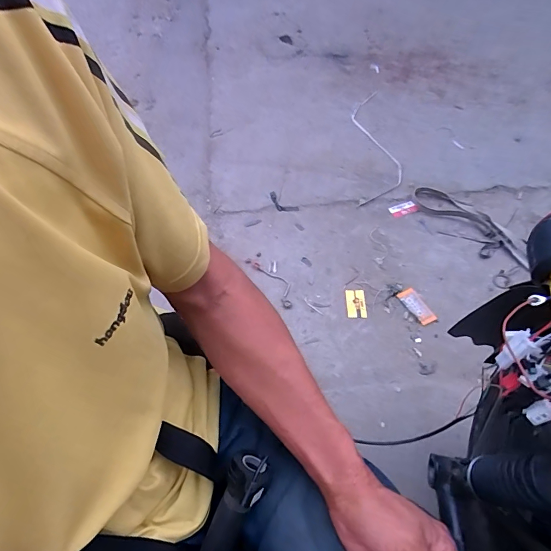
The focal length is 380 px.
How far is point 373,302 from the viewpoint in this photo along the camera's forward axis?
1.021 meters

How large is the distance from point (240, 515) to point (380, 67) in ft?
5.799

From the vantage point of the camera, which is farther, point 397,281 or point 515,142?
point 515,142

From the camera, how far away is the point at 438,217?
3.883 ft

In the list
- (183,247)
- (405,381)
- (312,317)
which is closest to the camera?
(183,247)

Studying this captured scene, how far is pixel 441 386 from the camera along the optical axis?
88.2 cm

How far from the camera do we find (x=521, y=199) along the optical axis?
122.9 centimetres

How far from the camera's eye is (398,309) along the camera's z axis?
1.014 m

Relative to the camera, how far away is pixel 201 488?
1.375ft

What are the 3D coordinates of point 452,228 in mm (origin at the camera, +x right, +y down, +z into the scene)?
(543, -145, 1162)

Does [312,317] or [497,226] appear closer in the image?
[312,317]

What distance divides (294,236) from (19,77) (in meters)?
0.984

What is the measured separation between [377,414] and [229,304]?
59.5cm

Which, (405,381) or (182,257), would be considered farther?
(405,381)

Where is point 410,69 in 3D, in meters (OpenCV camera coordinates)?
(0.592, -0.903, 1.665)

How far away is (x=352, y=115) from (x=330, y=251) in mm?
636

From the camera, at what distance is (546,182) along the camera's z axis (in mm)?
1247

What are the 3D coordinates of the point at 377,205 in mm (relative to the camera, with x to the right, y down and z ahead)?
(331, -225, 1226)

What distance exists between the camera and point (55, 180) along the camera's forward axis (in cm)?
21.9

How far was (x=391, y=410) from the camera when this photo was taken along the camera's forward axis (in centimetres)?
84.8

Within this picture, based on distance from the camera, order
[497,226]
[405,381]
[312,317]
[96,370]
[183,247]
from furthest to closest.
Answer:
[497,226] → [312,317] → [405,381] → [183,247] → [96,370]

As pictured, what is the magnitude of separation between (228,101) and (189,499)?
4.871ft

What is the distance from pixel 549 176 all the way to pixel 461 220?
382 mm
